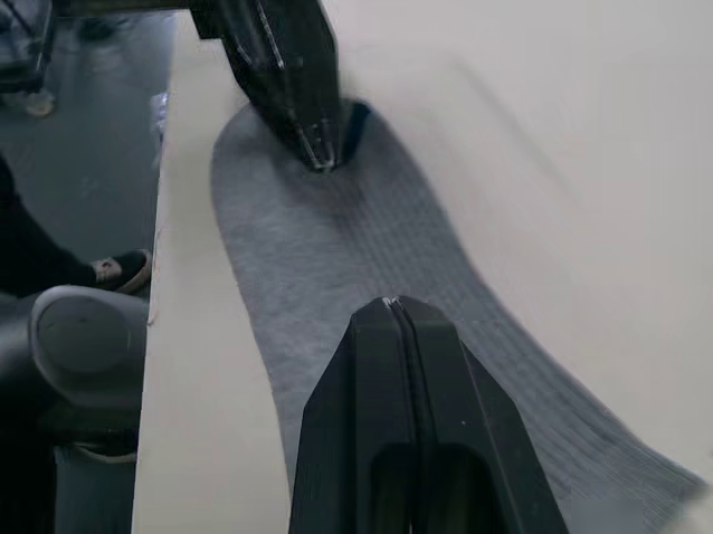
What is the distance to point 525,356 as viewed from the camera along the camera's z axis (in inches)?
4.83

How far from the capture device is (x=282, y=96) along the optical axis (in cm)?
12.2

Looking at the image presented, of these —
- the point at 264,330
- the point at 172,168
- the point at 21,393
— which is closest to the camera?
the point at 264,330

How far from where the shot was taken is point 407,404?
0.062 m

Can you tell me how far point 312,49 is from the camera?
0.416ft

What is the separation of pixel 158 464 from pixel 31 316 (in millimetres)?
225

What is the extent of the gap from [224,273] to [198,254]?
14 mm

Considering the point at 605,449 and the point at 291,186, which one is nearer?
the point at 605,449

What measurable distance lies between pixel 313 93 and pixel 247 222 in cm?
5.4

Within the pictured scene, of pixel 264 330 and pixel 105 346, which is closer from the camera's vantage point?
pixel 264 330

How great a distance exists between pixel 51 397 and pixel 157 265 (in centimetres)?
19.0

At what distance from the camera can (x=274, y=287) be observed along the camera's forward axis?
138 mm

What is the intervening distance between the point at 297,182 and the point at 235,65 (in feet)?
0.148

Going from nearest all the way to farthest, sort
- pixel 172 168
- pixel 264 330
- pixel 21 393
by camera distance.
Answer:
pixel 264 330, pixel 172 168, pixel 21 393

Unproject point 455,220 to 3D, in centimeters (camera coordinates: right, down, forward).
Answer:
(3.5, -1.6, 15.4)

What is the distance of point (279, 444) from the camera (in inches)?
4.60

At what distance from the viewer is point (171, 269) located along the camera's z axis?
0.151 metres

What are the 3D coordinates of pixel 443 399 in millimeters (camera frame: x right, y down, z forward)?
(12, 19, 62)

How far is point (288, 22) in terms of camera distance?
0.125 metres

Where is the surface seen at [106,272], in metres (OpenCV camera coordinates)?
(-0.540, 0.011, 0.936)

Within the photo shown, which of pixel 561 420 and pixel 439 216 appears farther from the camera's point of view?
pixel 439 216

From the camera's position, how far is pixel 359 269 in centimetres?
13.6

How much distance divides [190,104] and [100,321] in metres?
0.181
